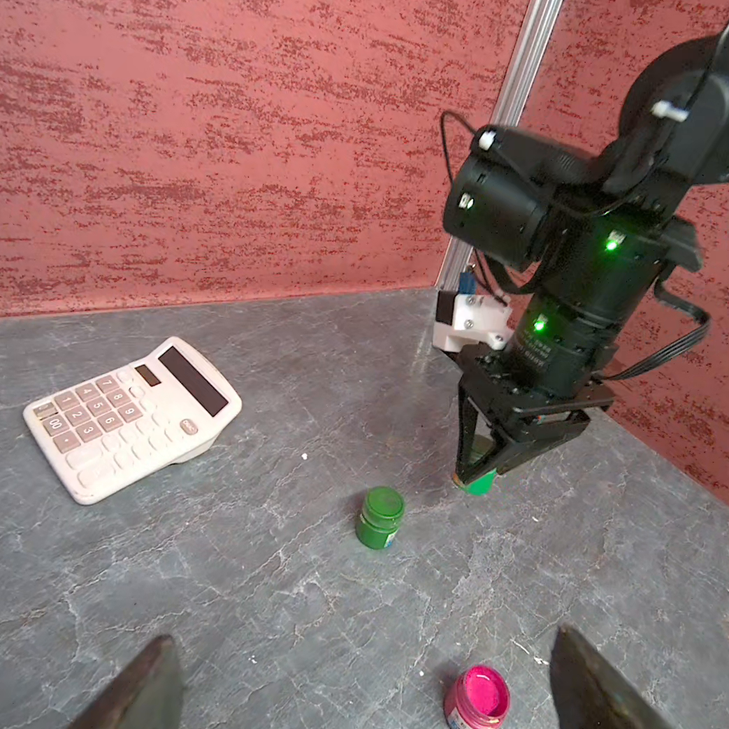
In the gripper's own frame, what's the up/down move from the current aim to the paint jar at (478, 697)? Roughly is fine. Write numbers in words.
Down by eight inches
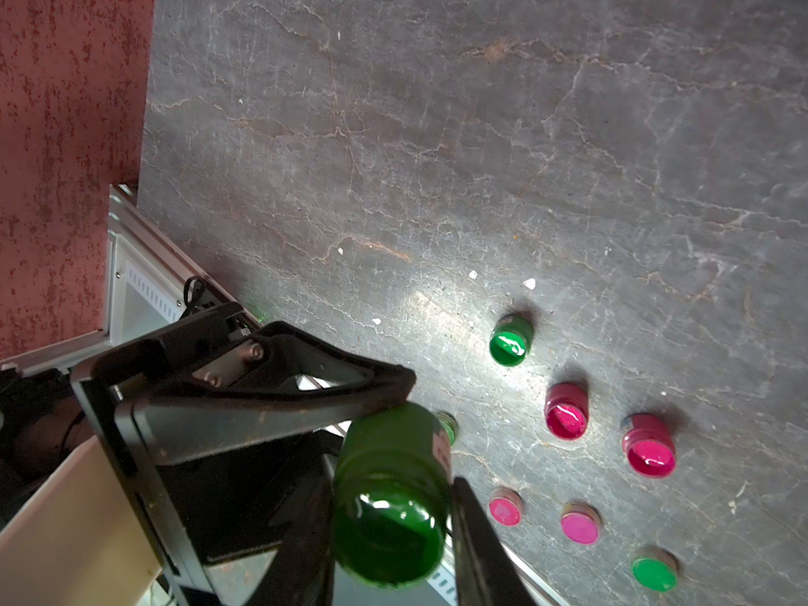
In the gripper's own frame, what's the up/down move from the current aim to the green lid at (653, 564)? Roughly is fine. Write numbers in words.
Down by nine inches
